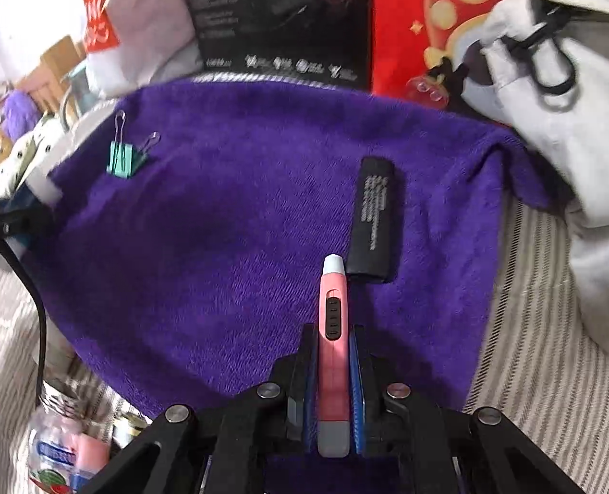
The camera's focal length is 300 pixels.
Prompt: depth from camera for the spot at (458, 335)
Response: roughly 96 millimetres

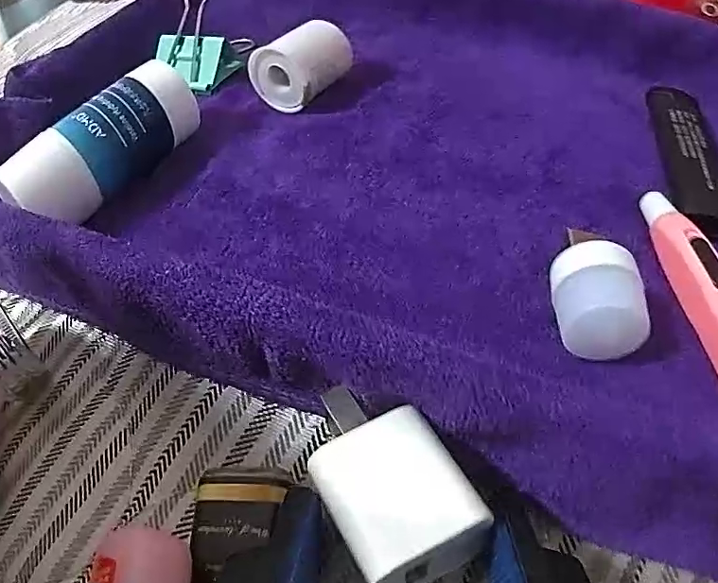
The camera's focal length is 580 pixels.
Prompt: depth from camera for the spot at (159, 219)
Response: roughly 188 millimetres

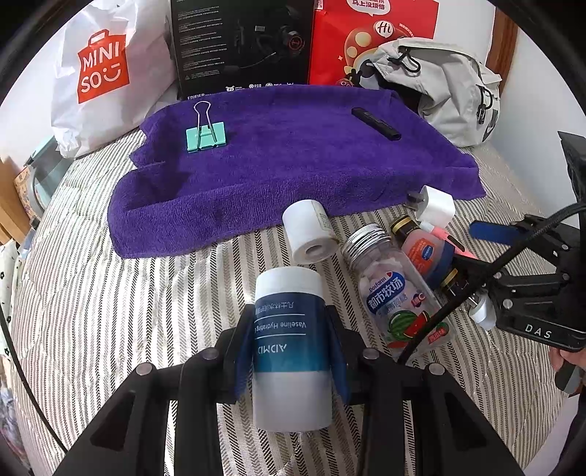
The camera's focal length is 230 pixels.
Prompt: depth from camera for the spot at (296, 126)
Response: roughly 232 millimetres

